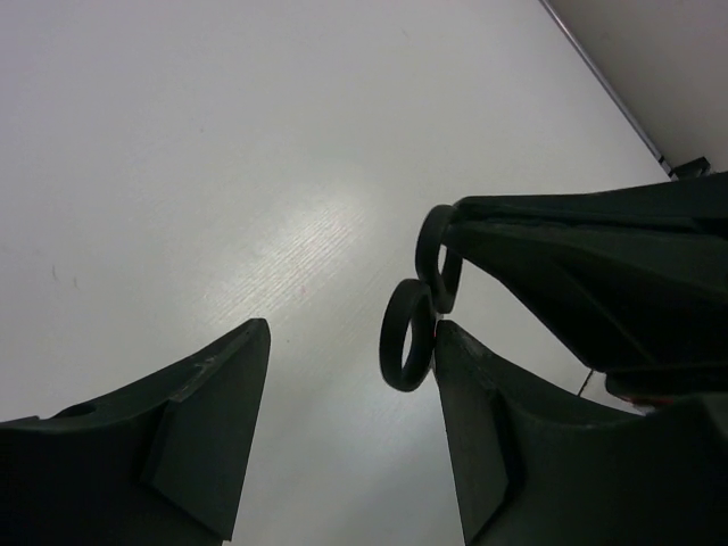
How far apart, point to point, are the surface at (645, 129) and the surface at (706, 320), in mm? Approximately 815 mm
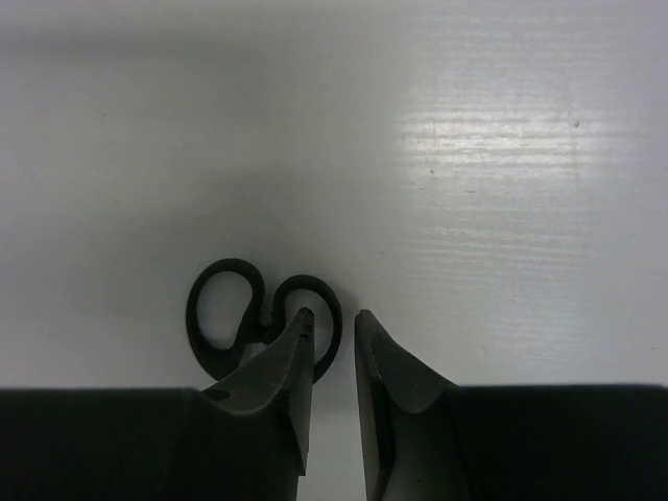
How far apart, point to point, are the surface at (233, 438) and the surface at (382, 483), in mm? Approximately 31 mm
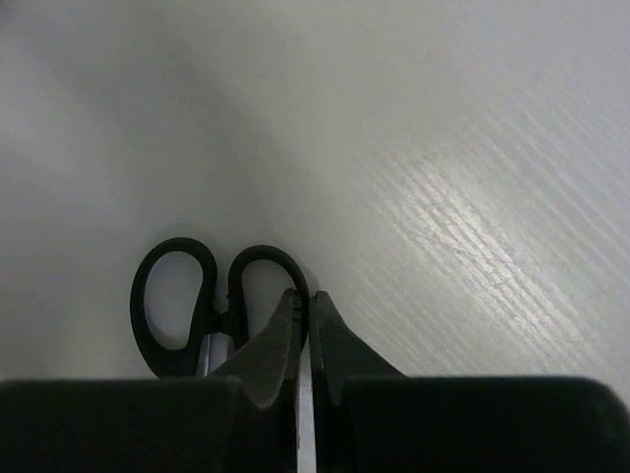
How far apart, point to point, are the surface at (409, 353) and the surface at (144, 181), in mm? Approximately 104 mm
